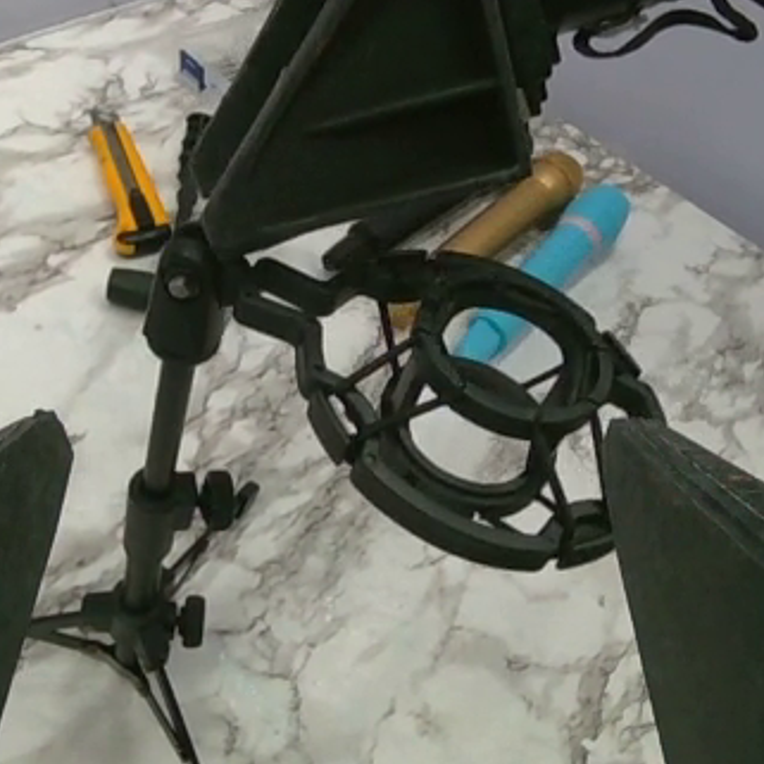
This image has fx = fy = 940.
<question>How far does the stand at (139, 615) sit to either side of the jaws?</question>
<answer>Approximately 3.6 inches left.</answer>
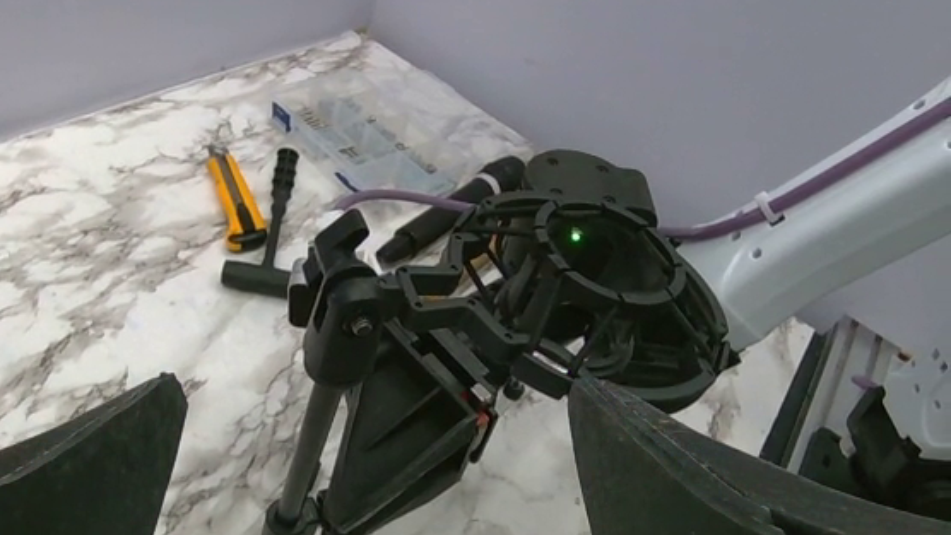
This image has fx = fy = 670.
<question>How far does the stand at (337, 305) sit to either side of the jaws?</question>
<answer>Approximately 0.8 inches left.</answer>
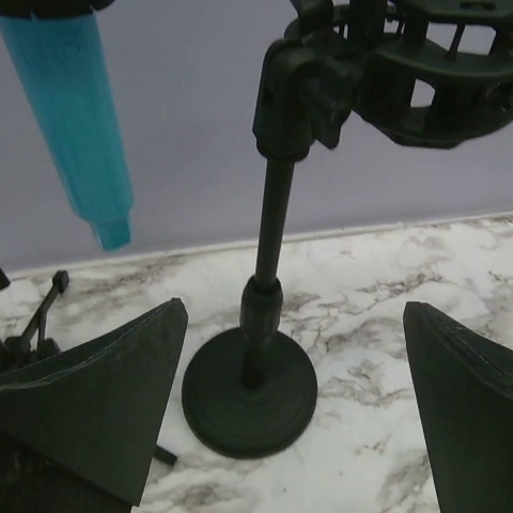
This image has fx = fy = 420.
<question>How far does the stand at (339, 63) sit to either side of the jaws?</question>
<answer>Approximately 0.5 inches right.</answer>
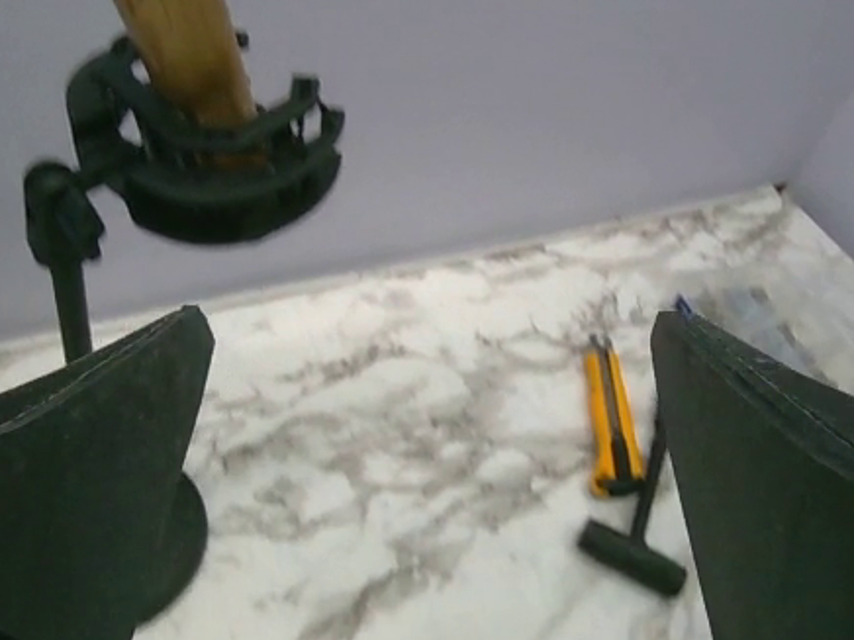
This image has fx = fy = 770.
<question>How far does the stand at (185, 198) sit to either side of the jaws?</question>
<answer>Approximately 3.5 inches left.</answer>
